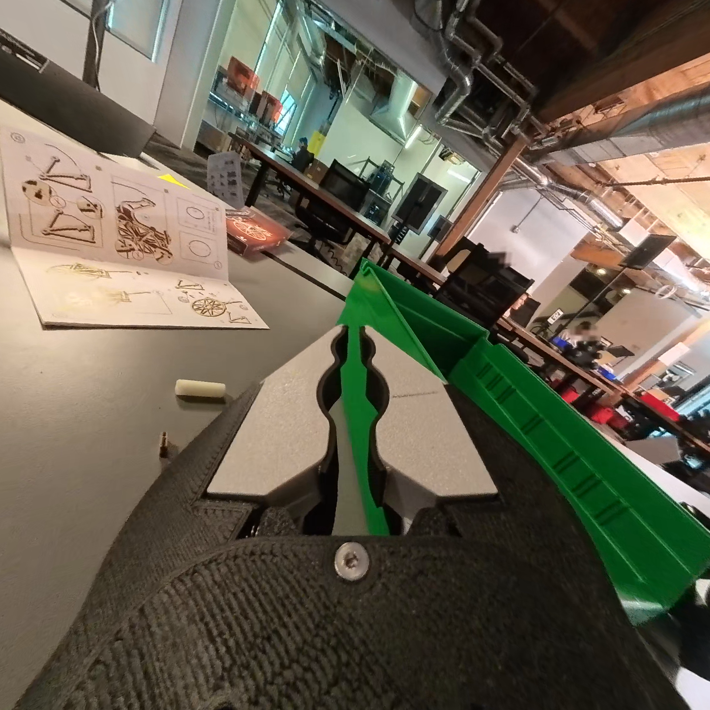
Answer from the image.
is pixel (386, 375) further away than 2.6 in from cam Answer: yes
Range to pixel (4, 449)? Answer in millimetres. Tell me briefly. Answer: Along the camera's viewing axis, pixel (4, 449) is 119 mm out.
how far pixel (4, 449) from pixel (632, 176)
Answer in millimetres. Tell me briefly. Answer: The real-world distance between pixel (4, 449) and pixel (632, 176) is approximately 6140 mm.
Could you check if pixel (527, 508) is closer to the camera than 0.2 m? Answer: yes
